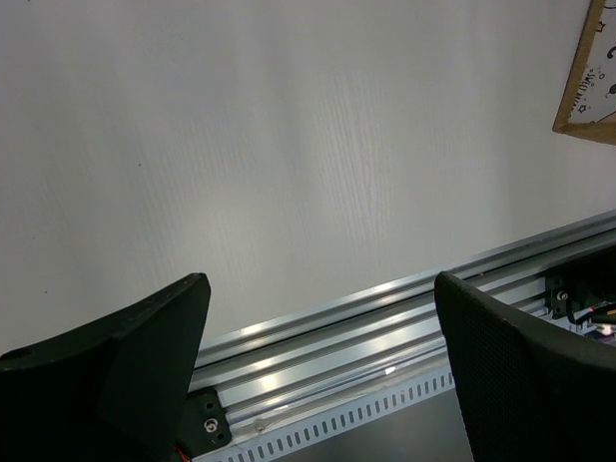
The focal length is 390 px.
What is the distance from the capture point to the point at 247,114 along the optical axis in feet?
1.090

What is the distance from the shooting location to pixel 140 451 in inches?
3.76

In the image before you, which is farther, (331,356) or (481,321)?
(331,356)

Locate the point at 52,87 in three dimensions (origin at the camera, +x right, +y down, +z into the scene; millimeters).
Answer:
(-190, -107, 291)

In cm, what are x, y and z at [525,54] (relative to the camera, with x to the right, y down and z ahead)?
(22.1, -17.9, 38.8)

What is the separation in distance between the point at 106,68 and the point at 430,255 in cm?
34.7

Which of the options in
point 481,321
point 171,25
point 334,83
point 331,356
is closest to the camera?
point 481,321

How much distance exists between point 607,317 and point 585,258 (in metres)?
0.083

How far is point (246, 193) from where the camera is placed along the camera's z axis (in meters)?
0.349

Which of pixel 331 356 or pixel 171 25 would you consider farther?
pixel 331 356

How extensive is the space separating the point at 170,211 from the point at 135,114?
8.2 cm

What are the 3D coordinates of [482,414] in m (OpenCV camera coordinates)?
(0.047, 0.050, 0.103)

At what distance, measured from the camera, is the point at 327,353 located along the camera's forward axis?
16.54 inches

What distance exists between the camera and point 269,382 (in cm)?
40.9

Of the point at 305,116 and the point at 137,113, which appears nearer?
the point at 137,113

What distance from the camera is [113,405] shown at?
8.4cm

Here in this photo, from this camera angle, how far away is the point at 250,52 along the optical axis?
320 mm

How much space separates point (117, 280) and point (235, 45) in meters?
0.222

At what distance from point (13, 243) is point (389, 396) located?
1.337 feet

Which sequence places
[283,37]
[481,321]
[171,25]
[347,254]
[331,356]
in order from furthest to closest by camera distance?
[331,356]
[347,254]
[283,37]
[171,25]
[481,321]

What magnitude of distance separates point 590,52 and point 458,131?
163 millimetres

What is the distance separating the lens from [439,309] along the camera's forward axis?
0.466 ft

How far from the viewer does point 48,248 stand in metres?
0.319
